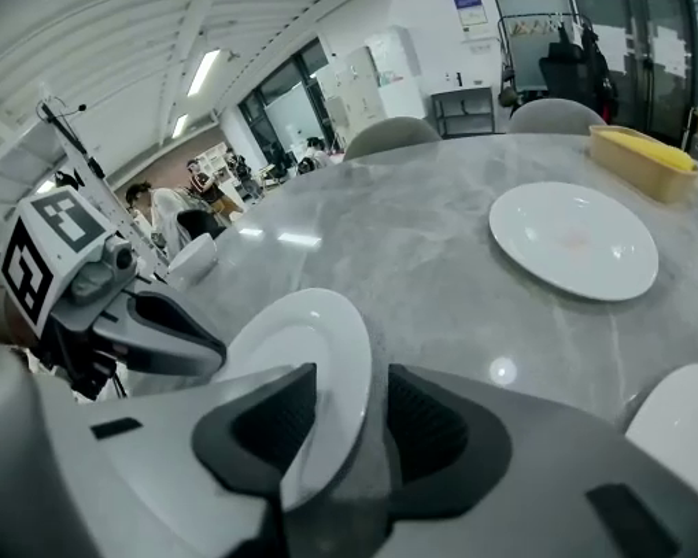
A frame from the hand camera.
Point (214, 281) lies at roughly 12.0 in from the camera.
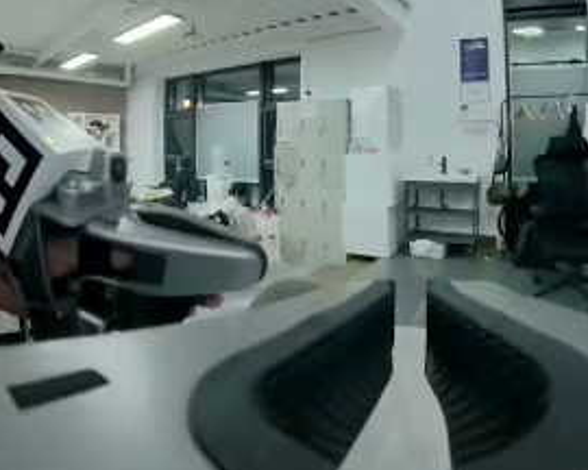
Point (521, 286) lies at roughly 85.4 in from the camera.
